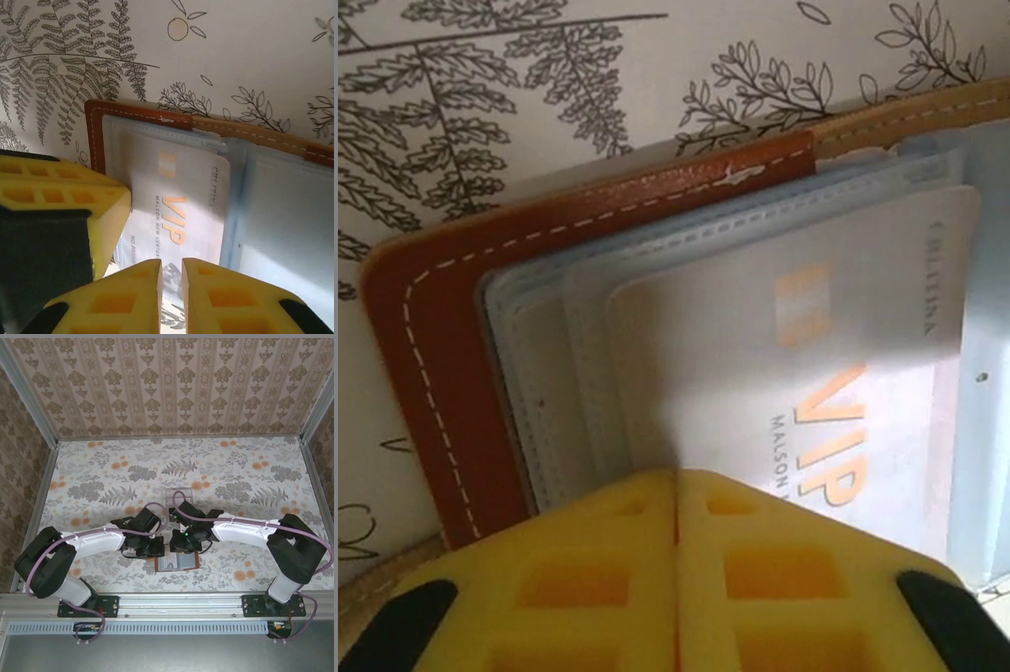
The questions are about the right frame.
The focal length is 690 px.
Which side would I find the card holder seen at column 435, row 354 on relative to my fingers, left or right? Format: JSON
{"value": "left"}
